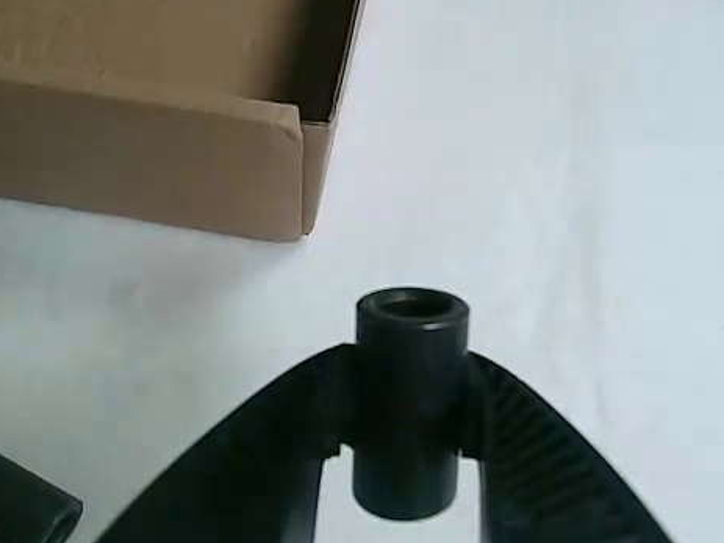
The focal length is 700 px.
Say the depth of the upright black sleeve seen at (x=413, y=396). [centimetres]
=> 12.6 centimetres
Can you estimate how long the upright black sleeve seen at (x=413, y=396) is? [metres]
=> 0.044 metres
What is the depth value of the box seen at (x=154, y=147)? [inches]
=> 7.3 inches
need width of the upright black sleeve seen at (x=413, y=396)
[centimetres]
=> 2.0 centimetres
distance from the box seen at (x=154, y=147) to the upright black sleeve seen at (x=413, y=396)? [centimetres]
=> 10.6 centimetres
